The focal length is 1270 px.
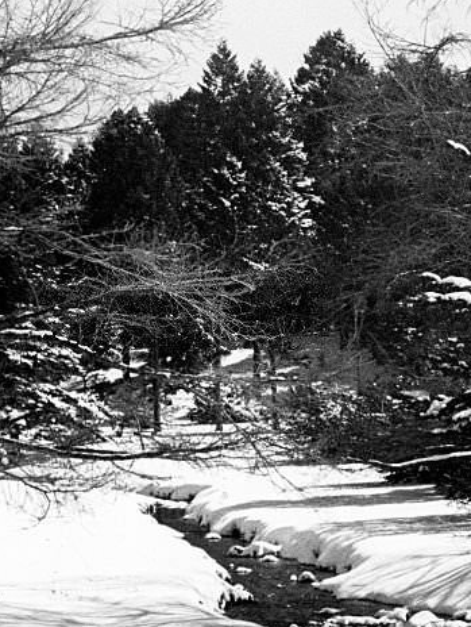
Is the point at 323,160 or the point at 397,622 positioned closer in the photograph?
the point at 397,622

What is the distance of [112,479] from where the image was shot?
1155cm

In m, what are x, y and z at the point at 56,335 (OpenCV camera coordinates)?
(-1.70, 0.21, 11.96)

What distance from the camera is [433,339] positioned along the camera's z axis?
11925mm

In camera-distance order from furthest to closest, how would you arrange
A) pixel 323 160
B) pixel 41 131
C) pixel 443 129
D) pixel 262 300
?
1. pixel 323 160
2. pixel 443 129
3. pixel 262 300
4. pixel 41 131

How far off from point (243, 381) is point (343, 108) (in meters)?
8.84

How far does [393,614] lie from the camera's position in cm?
1585

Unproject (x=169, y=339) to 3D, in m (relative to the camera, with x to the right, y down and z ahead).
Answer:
(-0.72, 0.28, 13.76)

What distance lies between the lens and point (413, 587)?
17.3m

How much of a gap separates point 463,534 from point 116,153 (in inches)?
405

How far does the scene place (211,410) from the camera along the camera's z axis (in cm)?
1110

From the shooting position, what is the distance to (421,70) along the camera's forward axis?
19248 mm

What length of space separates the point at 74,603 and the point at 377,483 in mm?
16043

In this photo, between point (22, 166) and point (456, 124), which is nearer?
point (22, 166)

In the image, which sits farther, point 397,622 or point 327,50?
point 327,50

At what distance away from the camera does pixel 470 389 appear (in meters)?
5.36

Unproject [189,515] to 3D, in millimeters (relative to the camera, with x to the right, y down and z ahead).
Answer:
(-1017, 4459, 28137)

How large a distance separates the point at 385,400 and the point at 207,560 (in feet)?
30.5

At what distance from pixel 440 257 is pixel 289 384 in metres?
9.54

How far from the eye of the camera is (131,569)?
58.0 feet

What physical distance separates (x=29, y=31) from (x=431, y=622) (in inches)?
326

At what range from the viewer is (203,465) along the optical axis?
11627mm

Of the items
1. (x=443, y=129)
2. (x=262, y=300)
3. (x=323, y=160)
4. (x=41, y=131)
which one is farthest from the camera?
(x=323, y=160)
